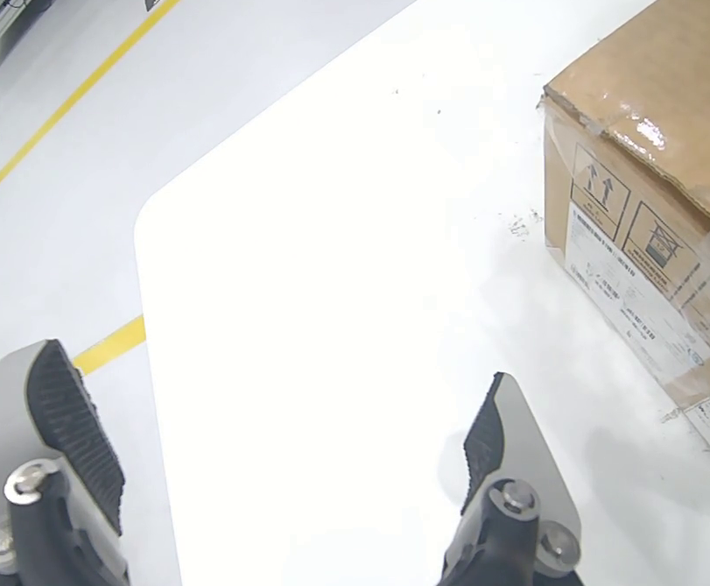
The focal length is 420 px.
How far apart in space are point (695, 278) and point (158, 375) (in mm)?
454

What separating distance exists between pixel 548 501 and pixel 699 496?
259 mm

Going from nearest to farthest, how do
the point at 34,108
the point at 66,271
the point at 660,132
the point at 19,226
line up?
the point at 660,132 < the point at 66,271 < the point at 19,226 < the point at 34,108

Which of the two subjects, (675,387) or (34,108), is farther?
(34,108)

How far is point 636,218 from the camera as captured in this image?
19.9 centimetres

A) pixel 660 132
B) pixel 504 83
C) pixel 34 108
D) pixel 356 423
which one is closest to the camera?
pixel 660 132

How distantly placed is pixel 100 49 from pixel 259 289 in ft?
7.707

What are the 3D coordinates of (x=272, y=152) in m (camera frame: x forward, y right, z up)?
(0.487, -0.093, 0.157)

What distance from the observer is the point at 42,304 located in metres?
1.591

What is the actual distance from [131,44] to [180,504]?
224.2cm

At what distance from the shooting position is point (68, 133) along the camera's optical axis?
1.925 m

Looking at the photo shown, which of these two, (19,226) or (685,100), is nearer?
(685,100)

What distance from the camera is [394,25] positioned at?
1.558 feet

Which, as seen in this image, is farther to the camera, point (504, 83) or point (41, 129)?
point (41, 129)

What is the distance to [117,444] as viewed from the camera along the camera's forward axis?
1.194m

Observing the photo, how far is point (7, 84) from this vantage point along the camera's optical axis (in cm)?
247.3

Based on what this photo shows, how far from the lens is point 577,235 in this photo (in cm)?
27.2

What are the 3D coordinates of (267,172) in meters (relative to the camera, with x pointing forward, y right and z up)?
(0.481, -0.098, 0.134)

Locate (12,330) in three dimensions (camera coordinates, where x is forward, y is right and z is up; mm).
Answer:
(1626, -1526, -145)

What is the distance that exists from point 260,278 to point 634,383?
325 millimetres

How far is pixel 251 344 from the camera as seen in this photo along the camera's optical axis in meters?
0.415

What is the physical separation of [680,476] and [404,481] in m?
0.176

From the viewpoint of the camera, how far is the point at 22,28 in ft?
8.670
